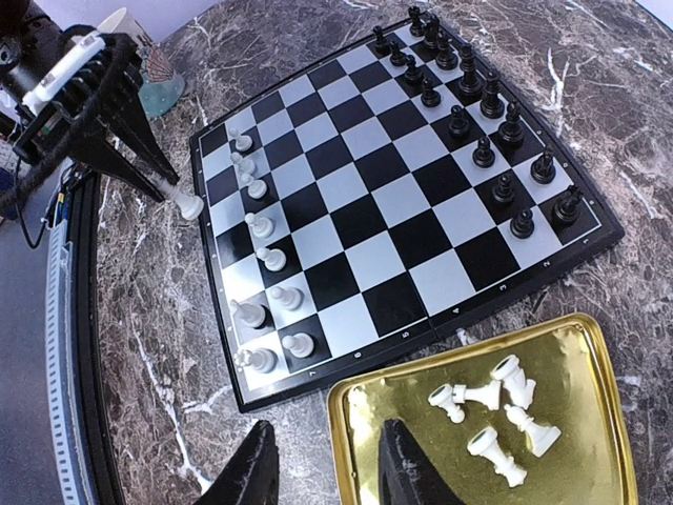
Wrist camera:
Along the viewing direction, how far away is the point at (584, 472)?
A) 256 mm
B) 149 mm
B) 149 mm
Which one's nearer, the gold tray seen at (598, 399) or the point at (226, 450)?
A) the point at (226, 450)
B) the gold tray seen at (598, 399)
B) the gold tray seen at (598, 399)
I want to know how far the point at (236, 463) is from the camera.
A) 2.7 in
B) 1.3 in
A) 2.7 in
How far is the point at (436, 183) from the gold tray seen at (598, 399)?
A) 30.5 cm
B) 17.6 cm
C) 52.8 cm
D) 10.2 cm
B) 17.6 cm
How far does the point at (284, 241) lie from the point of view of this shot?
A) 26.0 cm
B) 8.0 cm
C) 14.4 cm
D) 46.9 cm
A) 26.0 cm
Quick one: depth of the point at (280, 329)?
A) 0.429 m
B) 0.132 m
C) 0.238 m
C) 0.238 m
